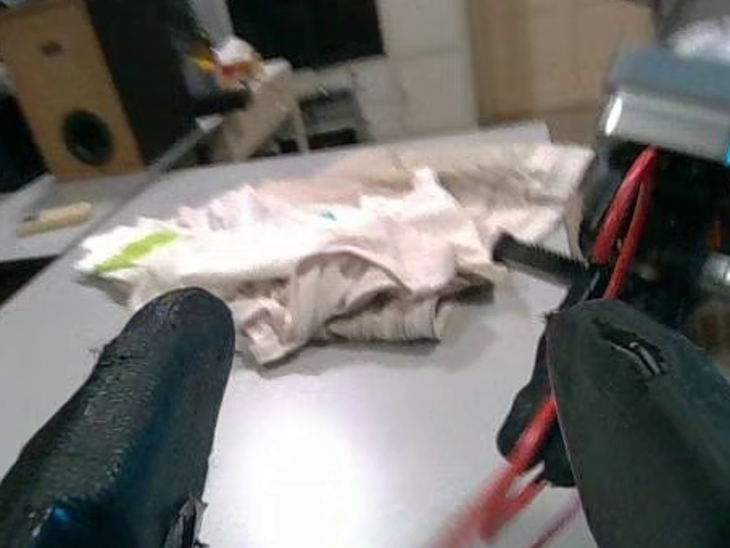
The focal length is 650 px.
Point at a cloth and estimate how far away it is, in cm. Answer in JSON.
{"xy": [355, 252], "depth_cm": 59.9}
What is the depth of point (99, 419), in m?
0.066
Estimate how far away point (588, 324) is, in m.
0.089
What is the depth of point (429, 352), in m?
0.573
